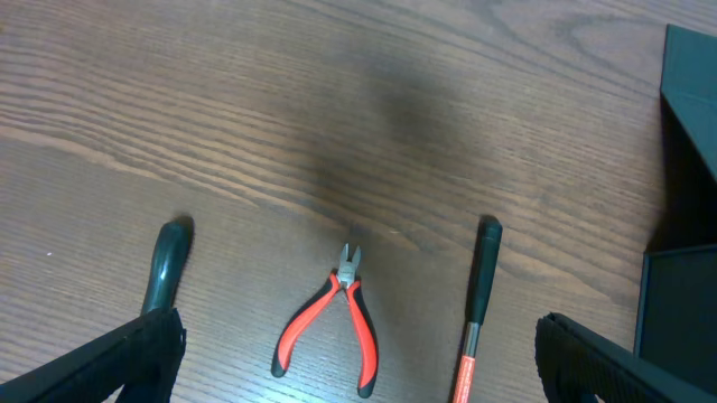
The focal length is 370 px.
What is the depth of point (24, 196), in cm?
28.6
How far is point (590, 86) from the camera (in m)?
0.343
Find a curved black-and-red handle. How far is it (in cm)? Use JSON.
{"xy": [309, 311], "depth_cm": 26.8}
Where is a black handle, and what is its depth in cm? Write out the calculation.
Pixel: (173, 245)
Edges: (151, 261), (181, 269)
Size in pixels = √((181 - 151)² + (269 - 261)²) = 31 px
True size ≈ 2.1 cm
Depth = focal length · true size / size in pixels = 370 · 2.1 / 31 = 25.1 cm
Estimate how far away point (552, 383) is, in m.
0.088
